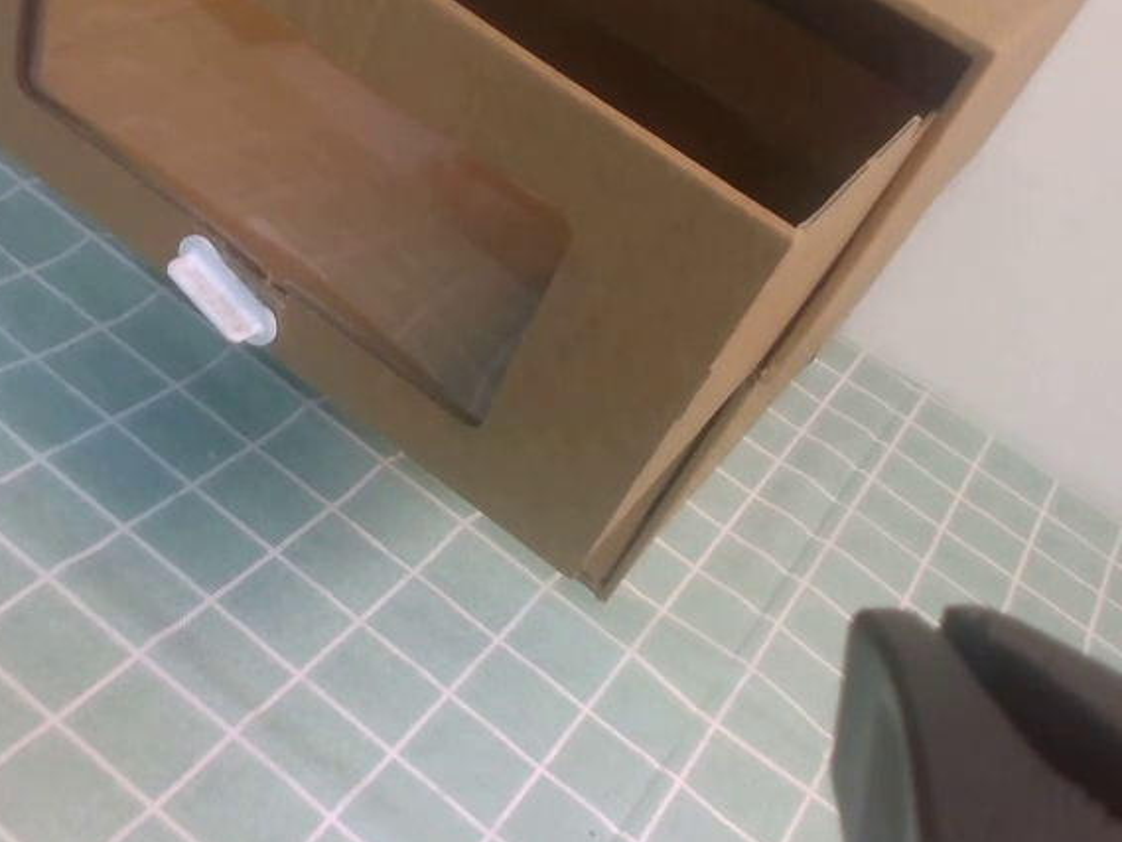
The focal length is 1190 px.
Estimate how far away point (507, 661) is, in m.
0.51
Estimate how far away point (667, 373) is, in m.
0.29
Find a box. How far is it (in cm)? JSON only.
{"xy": [647, 257], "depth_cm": 28.0}
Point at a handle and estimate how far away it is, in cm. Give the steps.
Pixel: (221, 294)
Opposite edges: (180, 248), (265, 344)
Span in the image = sqrt((265 - 180)**2 + (344 - 248)**2) = 128 px
Real span ~ 3.8 cm
Depth = focal length * real span / span in the image = 1190 * 3.8 / 128 = 35.3 cm
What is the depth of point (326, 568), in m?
0.51
